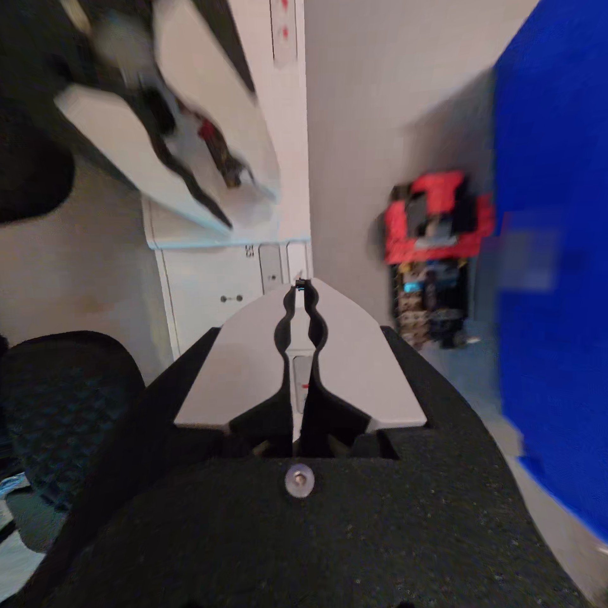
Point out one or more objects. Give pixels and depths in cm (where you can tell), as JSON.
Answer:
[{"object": "blue plastic bin", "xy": [552, 263]}, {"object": "white instruction sheet", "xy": [210, 296], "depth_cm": 21.3}]

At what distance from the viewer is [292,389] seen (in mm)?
224

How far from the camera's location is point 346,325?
0.095m

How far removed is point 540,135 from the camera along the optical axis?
0.139 meters

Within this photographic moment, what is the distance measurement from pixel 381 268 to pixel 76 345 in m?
0.259

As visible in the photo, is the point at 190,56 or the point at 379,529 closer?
the point at 379,529

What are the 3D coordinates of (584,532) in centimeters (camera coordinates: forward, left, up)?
(23.7, -26.1, -21.2)

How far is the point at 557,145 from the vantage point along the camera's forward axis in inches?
5.06

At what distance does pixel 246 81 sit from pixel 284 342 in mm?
118

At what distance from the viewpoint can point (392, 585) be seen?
3.8 centimetres

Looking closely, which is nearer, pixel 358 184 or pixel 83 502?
pixel 83 502

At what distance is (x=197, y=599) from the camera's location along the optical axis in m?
0.037

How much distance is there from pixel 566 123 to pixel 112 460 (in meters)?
0.217

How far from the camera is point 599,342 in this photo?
11.6cm

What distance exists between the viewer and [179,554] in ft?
0.134

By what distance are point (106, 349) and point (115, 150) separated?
0.164 m

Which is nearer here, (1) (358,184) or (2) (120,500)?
(2) (120,500)

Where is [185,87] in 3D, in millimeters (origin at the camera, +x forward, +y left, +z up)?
(112, 52, 95)
